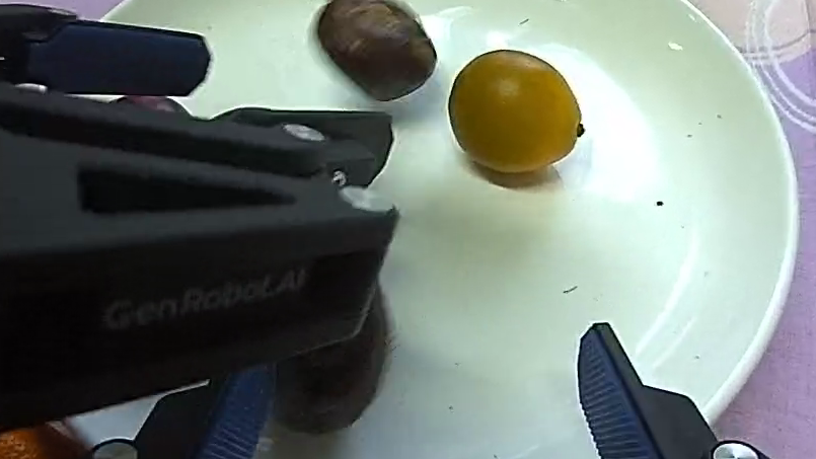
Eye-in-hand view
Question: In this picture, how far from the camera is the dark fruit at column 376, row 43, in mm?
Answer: 207

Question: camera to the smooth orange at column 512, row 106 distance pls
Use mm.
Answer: 187

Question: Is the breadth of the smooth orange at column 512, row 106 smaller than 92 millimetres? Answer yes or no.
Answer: yes

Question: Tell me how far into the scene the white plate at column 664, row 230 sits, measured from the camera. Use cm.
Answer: 18.9

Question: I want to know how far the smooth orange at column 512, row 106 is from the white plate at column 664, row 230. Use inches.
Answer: 2.5

